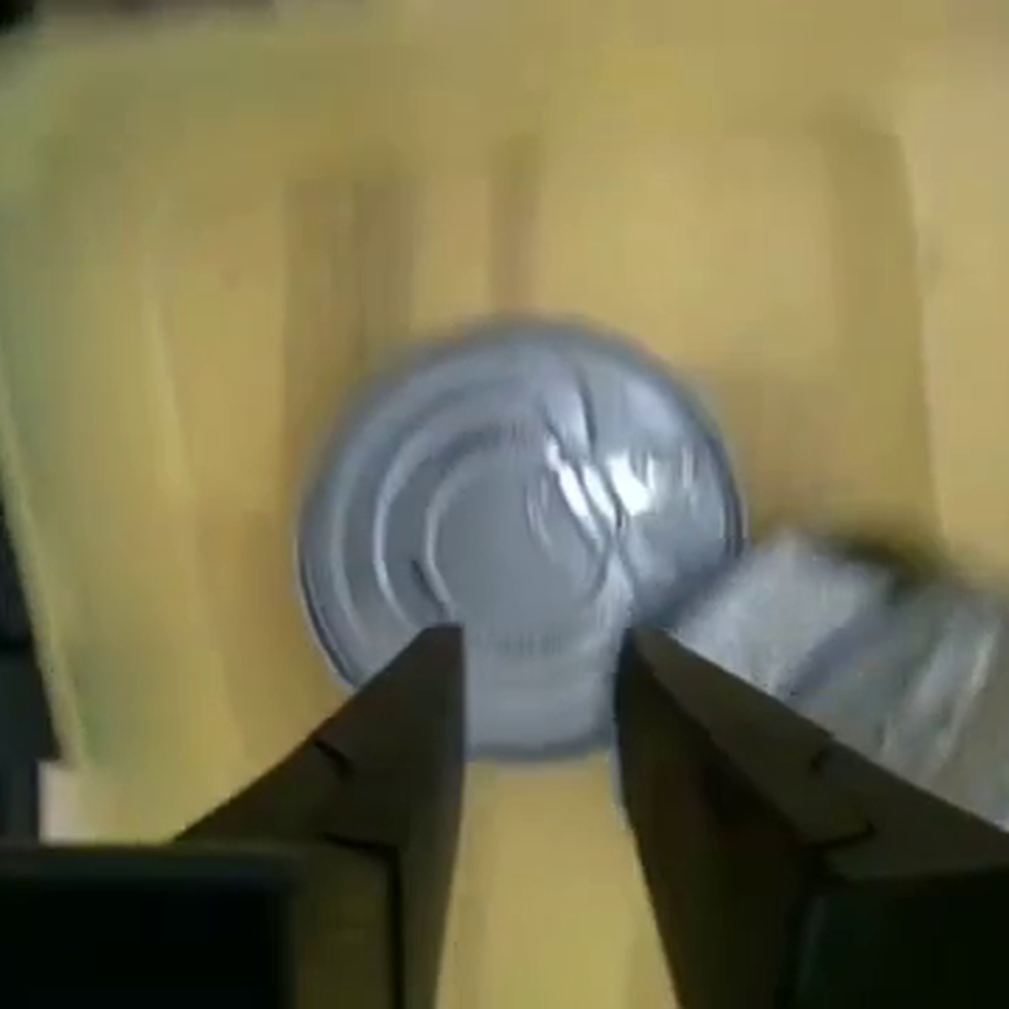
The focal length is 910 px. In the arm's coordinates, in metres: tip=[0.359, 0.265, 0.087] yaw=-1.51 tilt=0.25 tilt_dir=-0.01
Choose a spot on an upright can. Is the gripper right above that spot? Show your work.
Upright can: at (519, 533)
Spot straight below the gripper: (508, 574)
Gap right in the picture ≈ 0.002 m
Gap up in the picture ≈ 0.007 m
Picture right, in the arm's axes = (cos(yaw), sin(yaw)) = (cos(-1.51), sin(-1.51)) = (0.061, -0.998)
Picture up, in the arm's axes = (-sin(yaw), cos(yaw)) = (0.998, 0.061)
Move = gap right * picture right + gap up * picture up = 0.002 * (0.061, -0.998) + 0.007 * (0.998, 0.061) = (0.007, -0.002) m
Goal = tip + move = (0.359, 0.265) + (0.007, -0.002) = (0.366, 0.263) m
Length of the move = sqrt(0.007^2 + (-0.002)^2) = 0.007 m
Lined up (within 0.02 m)? 0.007 < 0.02, so yes
